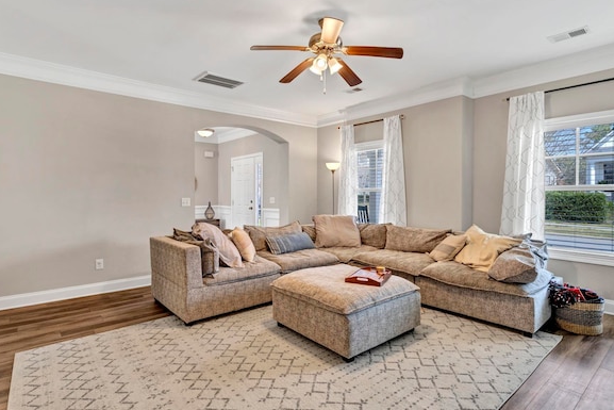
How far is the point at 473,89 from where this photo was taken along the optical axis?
4.61m

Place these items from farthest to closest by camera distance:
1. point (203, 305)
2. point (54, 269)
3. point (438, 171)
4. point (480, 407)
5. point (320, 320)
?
point (438, 171), point (54, 269), point (203, 305), point (320, 320), point (480, 407)

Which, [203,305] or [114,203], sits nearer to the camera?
[203,305]

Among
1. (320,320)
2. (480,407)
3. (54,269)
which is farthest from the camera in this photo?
(54,269)

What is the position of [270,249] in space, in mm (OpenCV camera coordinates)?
(-489, 601, 4496)

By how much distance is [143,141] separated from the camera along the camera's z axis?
4.57 meters

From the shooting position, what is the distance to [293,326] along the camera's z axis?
2.94m

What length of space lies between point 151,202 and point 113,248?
2.52 ft

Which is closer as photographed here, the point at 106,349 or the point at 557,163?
the point at 106,349

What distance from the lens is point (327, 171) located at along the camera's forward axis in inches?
259

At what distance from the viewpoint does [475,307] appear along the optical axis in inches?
132

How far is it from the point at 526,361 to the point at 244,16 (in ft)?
11.7

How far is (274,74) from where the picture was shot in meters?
4.19

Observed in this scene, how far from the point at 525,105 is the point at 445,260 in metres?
2.13

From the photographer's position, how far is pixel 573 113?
12.6ft

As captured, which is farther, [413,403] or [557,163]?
[557,163]

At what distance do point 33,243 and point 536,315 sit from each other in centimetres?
531

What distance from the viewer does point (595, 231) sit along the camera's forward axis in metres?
3.74

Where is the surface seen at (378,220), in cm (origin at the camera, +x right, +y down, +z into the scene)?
(121, 27, 569)

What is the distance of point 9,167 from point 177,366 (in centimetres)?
312

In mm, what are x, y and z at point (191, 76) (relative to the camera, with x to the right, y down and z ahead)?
(-1495, -1658, 4268)

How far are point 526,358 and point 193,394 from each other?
248 centimetres

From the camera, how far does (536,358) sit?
8.67ft
